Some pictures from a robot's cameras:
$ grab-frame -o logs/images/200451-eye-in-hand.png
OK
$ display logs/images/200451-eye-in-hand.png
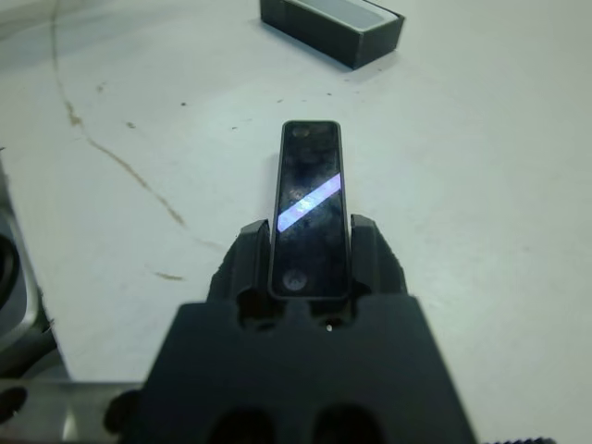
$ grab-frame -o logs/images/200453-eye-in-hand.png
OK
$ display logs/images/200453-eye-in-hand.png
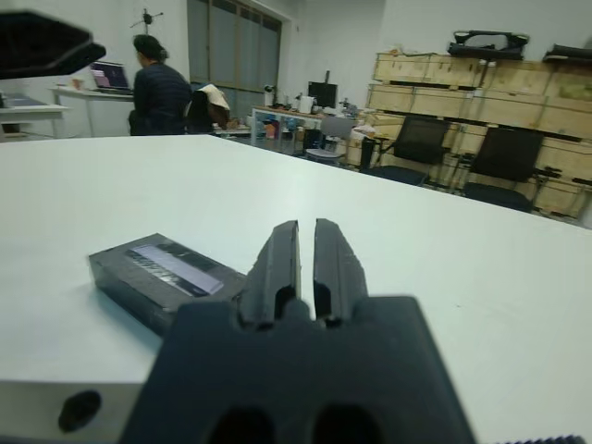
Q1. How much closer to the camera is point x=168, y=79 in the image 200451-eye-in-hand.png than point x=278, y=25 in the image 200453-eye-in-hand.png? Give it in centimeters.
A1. 466.3

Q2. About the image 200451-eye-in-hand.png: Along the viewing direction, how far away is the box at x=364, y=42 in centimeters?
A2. 17.6

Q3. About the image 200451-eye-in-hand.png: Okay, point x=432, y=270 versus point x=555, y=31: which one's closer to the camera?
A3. point x=432, y=270

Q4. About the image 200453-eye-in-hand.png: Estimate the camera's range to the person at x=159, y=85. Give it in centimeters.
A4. 205.3

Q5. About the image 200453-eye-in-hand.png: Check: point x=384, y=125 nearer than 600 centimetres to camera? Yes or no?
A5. Yes

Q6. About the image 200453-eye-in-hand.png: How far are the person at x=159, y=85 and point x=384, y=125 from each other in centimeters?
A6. 223.9

